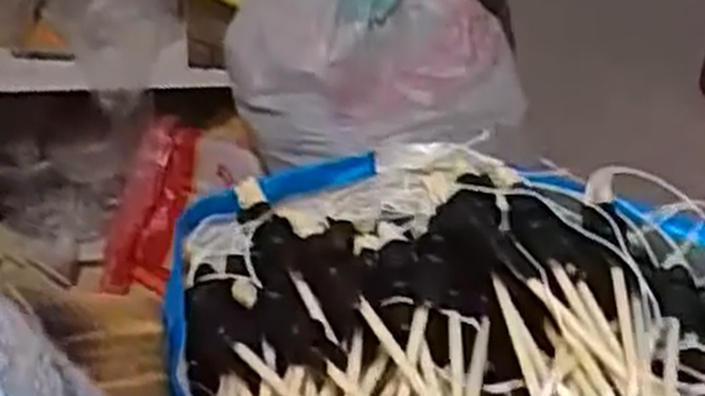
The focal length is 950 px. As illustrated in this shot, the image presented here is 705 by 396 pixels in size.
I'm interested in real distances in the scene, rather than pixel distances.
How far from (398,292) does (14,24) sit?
1084mm

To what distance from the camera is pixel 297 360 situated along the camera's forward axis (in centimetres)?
49.5

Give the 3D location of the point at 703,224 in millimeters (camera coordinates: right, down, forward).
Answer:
(220, 17, 584)

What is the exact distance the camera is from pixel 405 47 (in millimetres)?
1345

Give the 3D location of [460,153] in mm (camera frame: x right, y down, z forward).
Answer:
(74, -31, 643)

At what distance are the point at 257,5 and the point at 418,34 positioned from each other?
0.795 feet

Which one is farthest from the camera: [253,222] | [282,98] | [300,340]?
[282,98]

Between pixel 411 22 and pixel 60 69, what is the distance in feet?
1.757

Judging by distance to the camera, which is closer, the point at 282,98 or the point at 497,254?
the point at 497,254

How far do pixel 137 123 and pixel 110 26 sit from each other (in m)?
0.150

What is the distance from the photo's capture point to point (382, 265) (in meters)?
0.521

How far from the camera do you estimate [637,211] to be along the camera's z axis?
0.579m

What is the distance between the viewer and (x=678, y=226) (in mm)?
584

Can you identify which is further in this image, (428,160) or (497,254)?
(428,160)

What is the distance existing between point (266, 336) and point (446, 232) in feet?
0.359

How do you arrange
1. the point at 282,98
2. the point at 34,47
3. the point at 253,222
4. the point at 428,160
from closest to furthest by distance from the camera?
the point at 253,222
the point at 428,160
the point at 282,98
the point at 34,47

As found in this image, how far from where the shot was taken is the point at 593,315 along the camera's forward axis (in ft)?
1.637

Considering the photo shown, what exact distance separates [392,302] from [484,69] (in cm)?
84.6

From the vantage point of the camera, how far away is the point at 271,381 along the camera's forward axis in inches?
18.69

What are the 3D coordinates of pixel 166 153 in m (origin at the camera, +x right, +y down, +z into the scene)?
(-0.287, -0.070, 1.491)

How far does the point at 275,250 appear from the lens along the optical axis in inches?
21.34

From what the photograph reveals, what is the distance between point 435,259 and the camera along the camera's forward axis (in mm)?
508
